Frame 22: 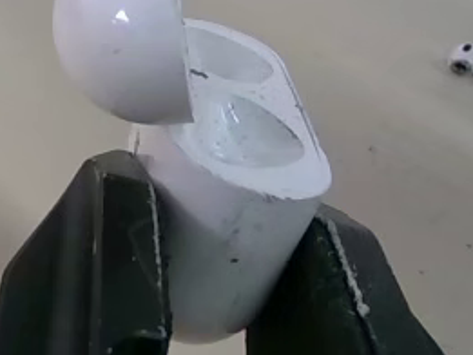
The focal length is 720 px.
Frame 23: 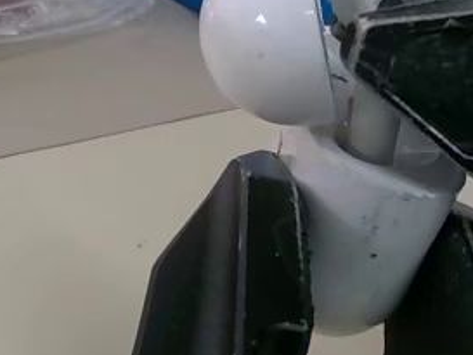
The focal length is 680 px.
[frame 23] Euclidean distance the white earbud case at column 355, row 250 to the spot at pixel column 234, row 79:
2.4 cm
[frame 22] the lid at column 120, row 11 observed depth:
6.3 cm
